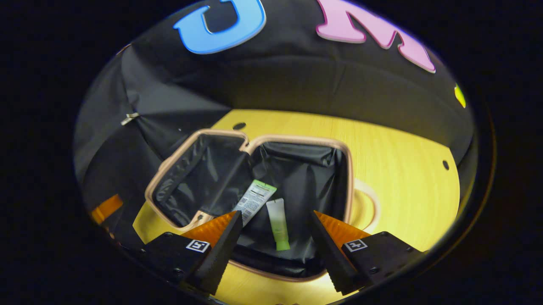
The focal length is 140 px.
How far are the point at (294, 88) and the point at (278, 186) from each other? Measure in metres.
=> About 0.332 metres.
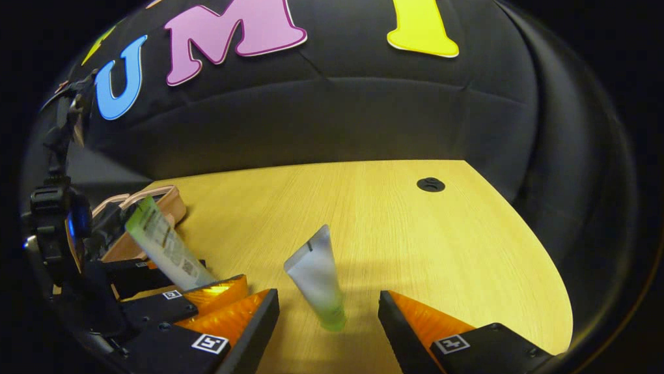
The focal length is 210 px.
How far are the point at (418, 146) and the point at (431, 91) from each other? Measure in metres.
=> About 0.158 metres.
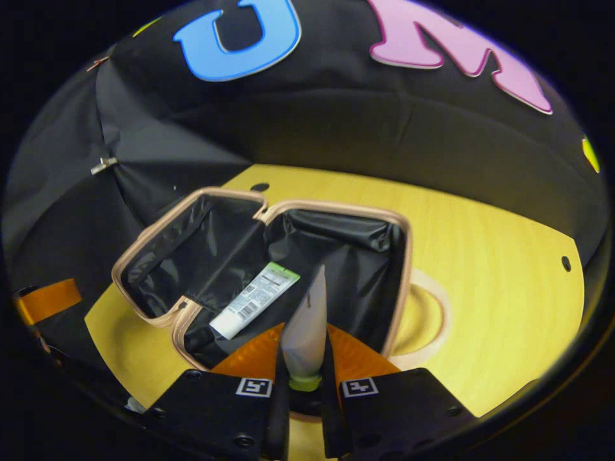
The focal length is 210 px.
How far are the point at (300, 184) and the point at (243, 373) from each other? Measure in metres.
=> About 0.499 metres.
